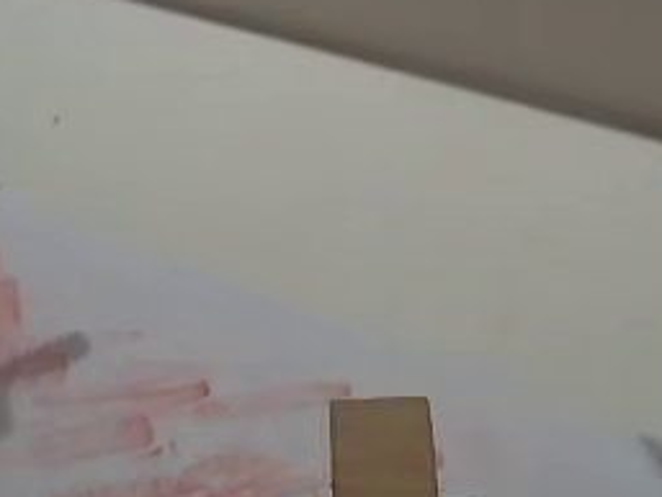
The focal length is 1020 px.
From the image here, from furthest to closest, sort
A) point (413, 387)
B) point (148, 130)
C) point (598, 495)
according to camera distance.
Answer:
point (148, 130)
point (413, 387)
point (598, 495)

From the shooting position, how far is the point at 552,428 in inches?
10.63

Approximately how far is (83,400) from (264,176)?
112mm

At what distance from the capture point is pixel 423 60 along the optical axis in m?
0.415

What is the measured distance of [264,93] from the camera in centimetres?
39.4

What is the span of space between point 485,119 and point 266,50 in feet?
0.318

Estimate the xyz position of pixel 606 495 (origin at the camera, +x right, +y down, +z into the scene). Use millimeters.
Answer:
(70, 63, 253)

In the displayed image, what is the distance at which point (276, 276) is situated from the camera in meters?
0.315

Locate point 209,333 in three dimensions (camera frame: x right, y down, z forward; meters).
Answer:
(-0.035, 0.025, 0.297)

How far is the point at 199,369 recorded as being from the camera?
285 millimetres

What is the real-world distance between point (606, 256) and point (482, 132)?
77mm

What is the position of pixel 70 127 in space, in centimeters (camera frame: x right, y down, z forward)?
(-9.6, -4.5, 38.0)

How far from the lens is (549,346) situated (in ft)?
0.959

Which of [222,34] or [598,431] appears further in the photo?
[222,34]

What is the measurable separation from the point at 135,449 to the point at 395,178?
0.139 m

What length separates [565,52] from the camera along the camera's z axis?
1.248 ft

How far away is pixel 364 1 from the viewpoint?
0.415 metres

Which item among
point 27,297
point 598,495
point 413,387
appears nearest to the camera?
point 598,495

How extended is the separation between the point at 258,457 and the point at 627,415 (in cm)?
10.0

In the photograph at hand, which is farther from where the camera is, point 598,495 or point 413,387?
point 413,387

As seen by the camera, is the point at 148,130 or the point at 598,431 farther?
the point at 148,130

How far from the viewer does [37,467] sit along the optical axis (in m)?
0.259

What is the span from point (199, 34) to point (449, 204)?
0.147m
